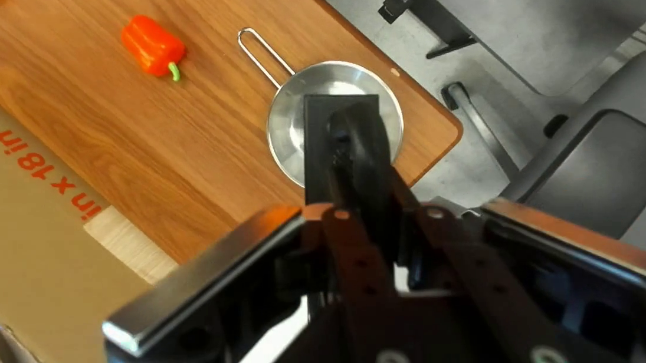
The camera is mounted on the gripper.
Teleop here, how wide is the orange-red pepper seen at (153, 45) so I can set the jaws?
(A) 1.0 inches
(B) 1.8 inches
B

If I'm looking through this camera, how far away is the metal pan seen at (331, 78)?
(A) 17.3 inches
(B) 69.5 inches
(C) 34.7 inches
A

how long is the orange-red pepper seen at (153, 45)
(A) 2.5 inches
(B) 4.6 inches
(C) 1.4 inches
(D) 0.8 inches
A

